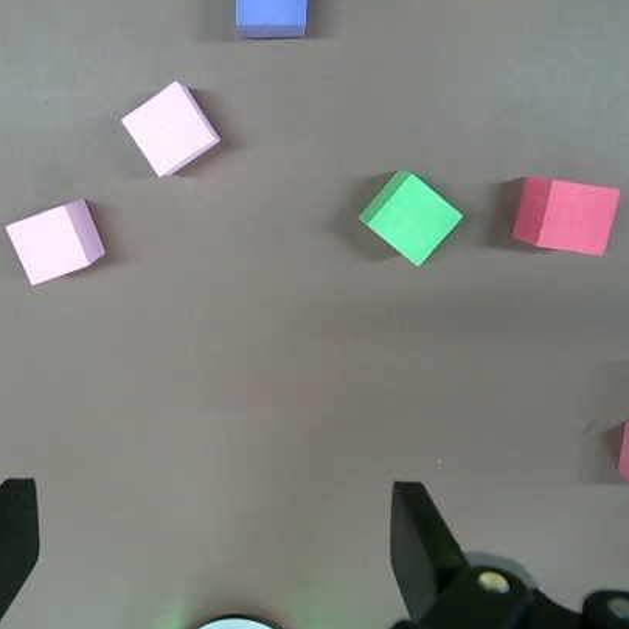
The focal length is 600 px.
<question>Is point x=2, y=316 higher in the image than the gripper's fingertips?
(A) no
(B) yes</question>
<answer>B</answer>
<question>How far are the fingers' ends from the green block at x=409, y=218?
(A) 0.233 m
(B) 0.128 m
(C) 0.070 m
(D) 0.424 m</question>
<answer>D</answer>
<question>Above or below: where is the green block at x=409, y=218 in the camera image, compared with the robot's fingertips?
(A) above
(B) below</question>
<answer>A</answer>
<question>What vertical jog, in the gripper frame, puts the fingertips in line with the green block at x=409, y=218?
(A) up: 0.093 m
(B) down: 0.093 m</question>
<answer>A</answer>
